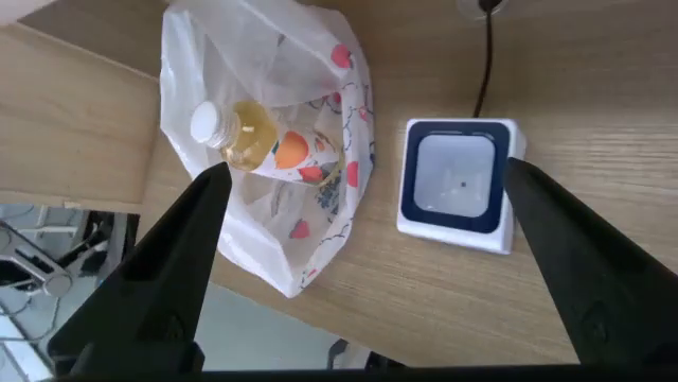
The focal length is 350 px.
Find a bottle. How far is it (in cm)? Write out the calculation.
Location: (249, 134)
Edges: (251, 172), (276, 121)
Apparent size = sqrt((276 - 251)^2 + (172 - 121)^2) = 57 px
Actual size ≈ 5.6 cm
Distance from the camera = focal length * actual size / apparent size = 350 * 5.6 / 57 = 34.4 cm
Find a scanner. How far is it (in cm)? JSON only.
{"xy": [460, 186], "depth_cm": 28.7}
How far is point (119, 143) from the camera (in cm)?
64.4
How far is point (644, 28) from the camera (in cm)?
28.5
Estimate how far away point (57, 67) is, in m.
0.545
